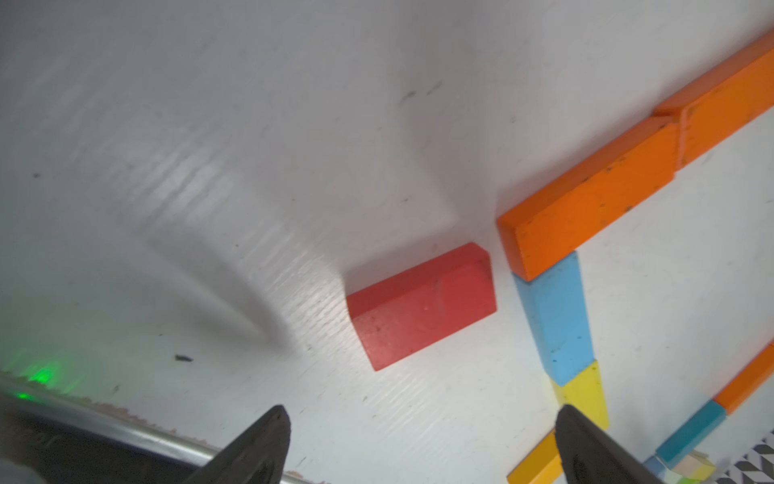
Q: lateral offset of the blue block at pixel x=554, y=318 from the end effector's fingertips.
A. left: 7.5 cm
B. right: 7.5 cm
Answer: B. right: 7.5 cm
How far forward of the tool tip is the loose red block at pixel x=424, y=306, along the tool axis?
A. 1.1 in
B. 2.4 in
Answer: A. 1.1 in
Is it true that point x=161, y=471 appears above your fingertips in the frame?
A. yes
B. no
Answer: B. no
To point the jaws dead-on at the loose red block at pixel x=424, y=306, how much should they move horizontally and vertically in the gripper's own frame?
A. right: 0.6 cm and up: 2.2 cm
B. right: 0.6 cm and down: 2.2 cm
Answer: A. right: 0.6 cm and up: 2.2 cm
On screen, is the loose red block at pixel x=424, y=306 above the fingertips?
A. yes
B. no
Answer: A. yes
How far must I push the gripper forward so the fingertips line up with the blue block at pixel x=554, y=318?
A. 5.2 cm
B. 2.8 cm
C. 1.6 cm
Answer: A. 5.2 cm
